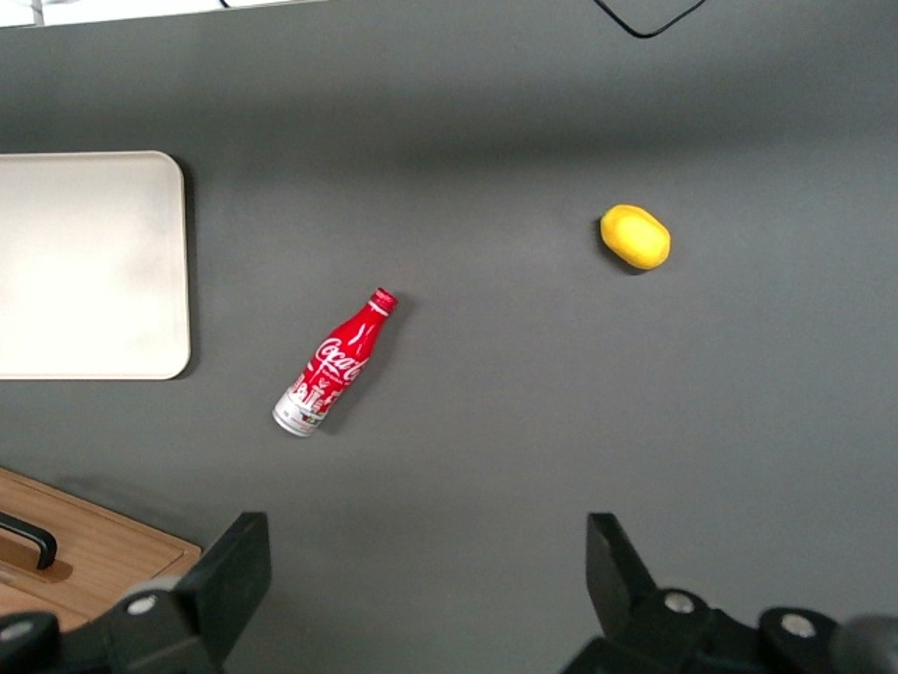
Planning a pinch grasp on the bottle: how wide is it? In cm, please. About 5.2 centimeters.
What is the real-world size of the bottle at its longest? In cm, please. It measures roughly 19.4 centimeters.
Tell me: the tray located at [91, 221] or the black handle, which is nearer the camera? That's the black handle.
